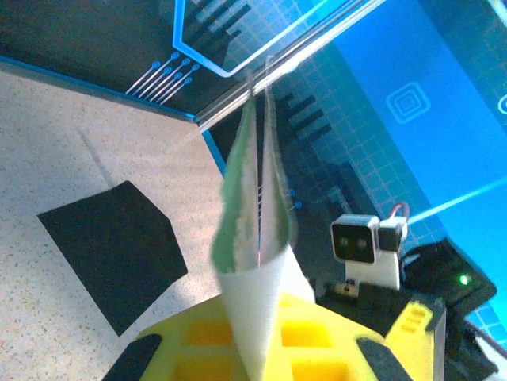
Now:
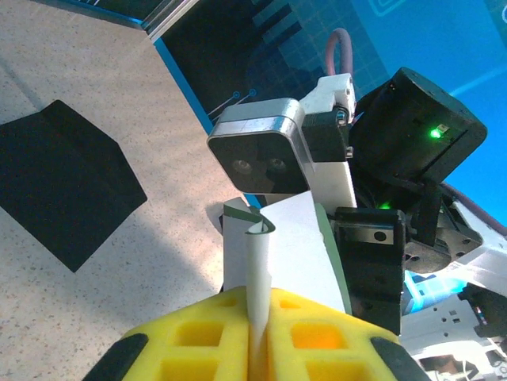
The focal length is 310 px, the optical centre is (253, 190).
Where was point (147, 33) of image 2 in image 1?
[198, 126]
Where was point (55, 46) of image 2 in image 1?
[129, 136]
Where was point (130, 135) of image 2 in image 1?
[177, 212]
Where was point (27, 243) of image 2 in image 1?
[86, 303]
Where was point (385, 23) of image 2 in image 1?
[406, 129]
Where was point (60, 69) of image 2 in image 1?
[130, 155]
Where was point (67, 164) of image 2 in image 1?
[125, 235]
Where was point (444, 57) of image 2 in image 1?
[463, 160]
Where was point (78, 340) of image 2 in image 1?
out of view
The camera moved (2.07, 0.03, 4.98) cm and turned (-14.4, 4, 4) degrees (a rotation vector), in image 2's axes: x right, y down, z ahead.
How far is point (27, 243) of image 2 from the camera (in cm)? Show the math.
Match in image 1: (86, 303)
Lens distortion: small
Corrected for the turn = (86, 303) rotated by (14.4, -4, -4) degrees = (74, 235)
Shift in x = 74 - 27 = 47 px
Pixels from centre = 74 - 253 = -179 px
Depth = (focal length * move right - pixels from centre * move ahead) / shift = (310 * 2.07 - (-179) * 4.98) / 47 = (641.7 - (-891.42)) / 47 = 1533.12 / 47 = 32.6 cm
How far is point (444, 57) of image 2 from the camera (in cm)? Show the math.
Match in image 1: (463, 160)
Lens distortion: small
Corrected for the turn = (463, 160) rotated by (14.4, -4, -4) degrees = (439, 66)
Shift in y = 66 - 57 = 9 px, too small to triangulate
Depth by eye: about 60.6 cm
